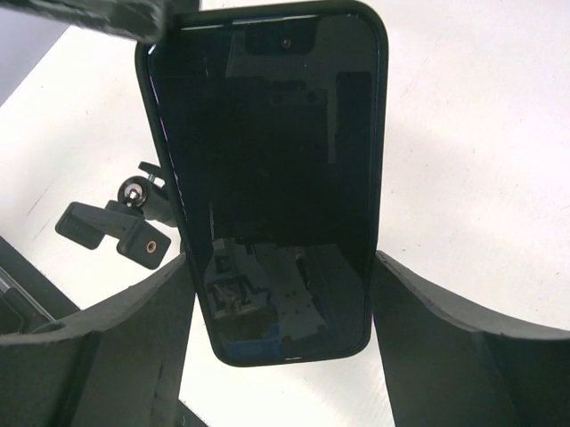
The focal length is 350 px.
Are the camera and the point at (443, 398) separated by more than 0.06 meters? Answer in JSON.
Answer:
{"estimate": true}
